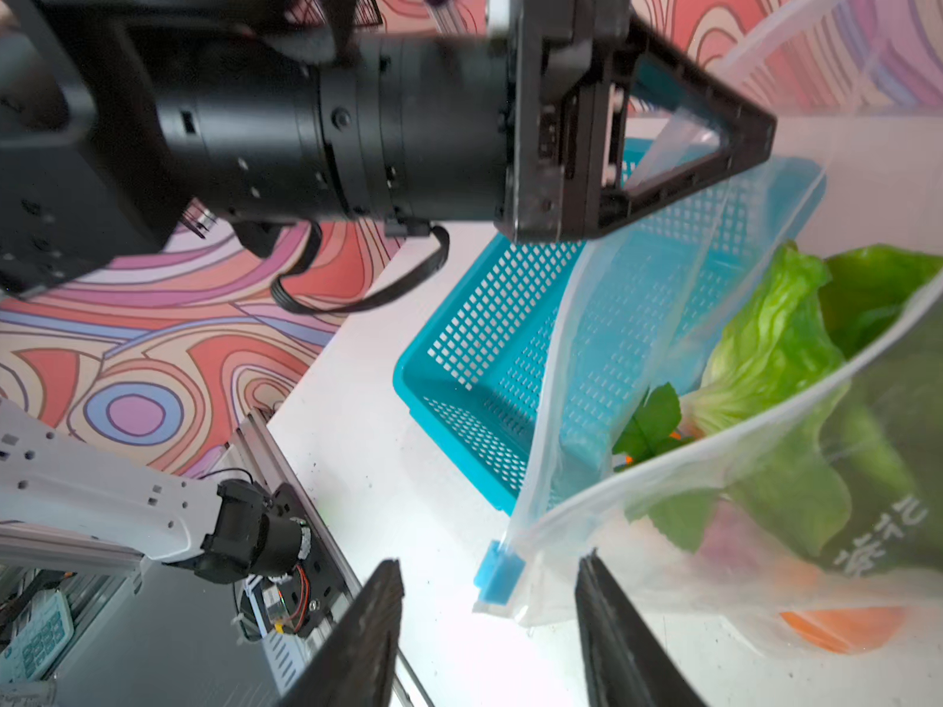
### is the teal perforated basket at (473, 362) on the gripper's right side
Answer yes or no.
No.

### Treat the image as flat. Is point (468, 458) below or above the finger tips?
Above.

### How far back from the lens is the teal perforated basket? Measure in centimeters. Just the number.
48

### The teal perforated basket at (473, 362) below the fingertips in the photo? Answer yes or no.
No.

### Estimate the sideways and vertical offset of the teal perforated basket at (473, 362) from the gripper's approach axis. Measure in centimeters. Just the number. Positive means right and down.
-1, 14

